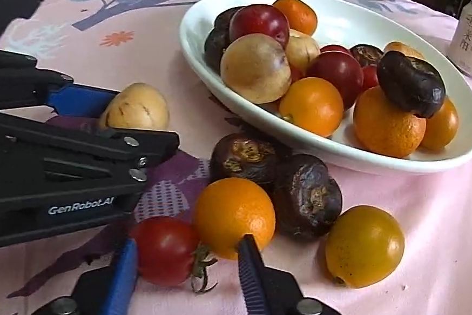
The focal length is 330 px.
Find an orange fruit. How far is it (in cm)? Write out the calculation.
Position in the image: (233, 207)
Endpoints: (196, 231), (272, 202)
Span in the image = √((272 − 196)² + (231 − 202)²) = 81 px
Actual span ≈ 3.1 cm
Distance = focal length × actual span / span in the image = 330 × 3.1 / 81 = 12.6 cm
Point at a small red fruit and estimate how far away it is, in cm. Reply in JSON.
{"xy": [335, 66], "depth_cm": 19.2}
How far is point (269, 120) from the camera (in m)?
0.16
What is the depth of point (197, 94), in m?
0.23
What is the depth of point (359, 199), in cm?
17.1
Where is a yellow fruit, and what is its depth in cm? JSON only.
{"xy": [364, 246], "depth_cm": 12.3}
